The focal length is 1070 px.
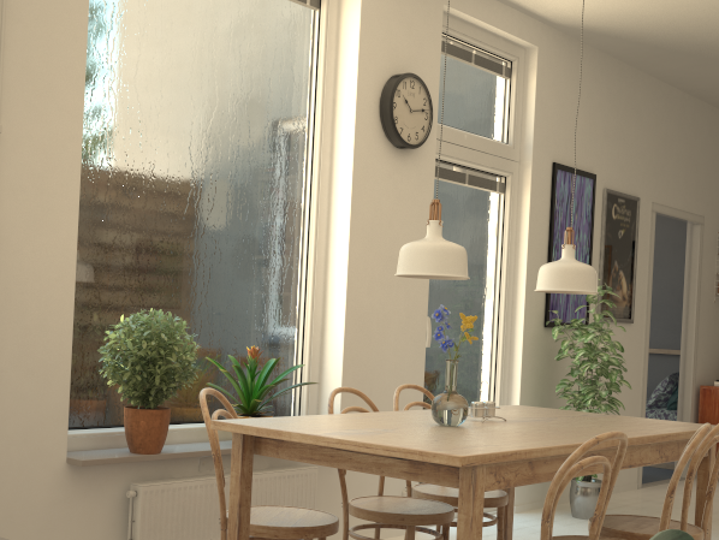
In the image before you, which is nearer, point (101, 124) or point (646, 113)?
point (101, 124)

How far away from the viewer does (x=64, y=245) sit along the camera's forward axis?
12.4ft

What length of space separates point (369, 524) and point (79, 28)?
6.94 ft

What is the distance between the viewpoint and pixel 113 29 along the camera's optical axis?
419 cm

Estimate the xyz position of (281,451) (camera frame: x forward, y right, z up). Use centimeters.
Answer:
(316, -23, -54)

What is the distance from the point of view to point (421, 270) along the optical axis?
3.19 meters

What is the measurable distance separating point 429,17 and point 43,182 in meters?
2.54

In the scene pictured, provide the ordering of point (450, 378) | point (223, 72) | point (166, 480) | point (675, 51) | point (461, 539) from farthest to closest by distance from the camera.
point (675, 51), point (223, 72), point (166, 480), point (450, 378), point (461, 539)

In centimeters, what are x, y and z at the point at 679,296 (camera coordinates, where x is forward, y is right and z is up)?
(984, 290, -25)

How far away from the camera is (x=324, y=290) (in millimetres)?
5129

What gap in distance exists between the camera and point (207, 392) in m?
3.53

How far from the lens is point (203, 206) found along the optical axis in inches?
180

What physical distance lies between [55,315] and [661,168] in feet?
17.3

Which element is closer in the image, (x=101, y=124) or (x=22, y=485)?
(x=22, y=485)

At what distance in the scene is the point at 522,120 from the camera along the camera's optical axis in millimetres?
6439

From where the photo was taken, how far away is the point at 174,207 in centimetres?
444

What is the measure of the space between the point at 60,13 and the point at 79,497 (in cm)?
174

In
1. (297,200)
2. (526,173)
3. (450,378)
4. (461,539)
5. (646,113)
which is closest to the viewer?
(461,539)

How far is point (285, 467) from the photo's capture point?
4.66 meters

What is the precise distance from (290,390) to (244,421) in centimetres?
182

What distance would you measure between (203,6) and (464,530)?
274 cm

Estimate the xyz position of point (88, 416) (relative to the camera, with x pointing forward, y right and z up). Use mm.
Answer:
(4089, -1058, -571)

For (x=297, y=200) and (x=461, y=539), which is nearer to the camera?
(x=461, y=539)
